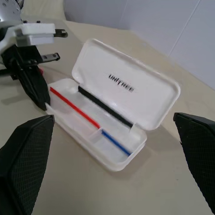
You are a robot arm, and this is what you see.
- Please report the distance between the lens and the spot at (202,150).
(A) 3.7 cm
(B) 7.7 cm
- B
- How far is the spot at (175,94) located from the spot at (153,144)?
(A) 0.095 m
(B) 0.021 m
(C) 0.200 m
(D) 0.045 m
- A
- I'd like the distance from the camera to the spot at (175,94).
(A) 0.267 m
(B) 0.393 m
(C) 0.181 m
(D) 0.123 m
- A
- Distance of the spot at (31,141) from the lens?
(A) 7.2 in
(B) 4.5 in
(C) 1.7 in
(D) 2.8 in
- D
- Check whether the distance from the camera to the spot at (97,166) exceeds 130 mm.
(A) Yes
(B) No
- A
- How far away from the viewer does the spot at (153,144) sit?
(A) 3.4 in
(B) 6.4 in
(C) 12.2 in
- C
